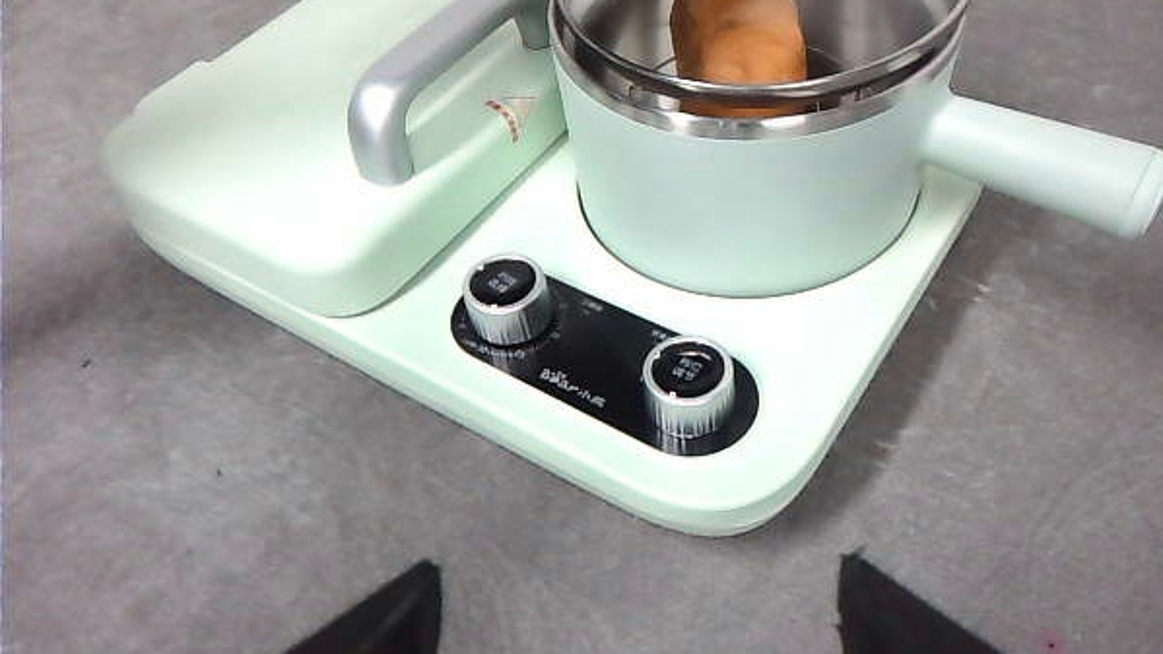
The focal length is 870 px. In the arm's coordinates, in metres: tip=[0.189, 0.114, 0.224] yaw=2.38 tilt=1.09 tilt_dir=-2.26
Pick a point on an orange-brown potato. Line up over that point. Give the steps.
Orange-brown potato: at (736, 28)
Where the gripper would land: below the image
Gap right in the image: about 0.029 m
Gap up in the image: about 0.257 m
Image right, in the arm's axes = (cos(yaw), sin(yaw)) = (cos(2.38), sin(2.38)) = (-0.724, 0.690)
Image up, in the arm's axes = (-sin(yaw), cos(yaw)) = (-0.690, -0.724)
Move = gap right * image right + gap up * image up = 0.029 * (-0.724, 0.690) + 0.257 * (-0.690, -0.724) = (-0.198, -0.166) m
Goal = tip + move = (0.189, 0.114) + (-0.198, -0.166) = (-0.009, -0.052) m
Distance to move = sqrt((-0.198)^2 + (-0.166)^2) = 0.258 m
Lined up before moving (within 0.02 m)? 0.258 >= 0.02, so no
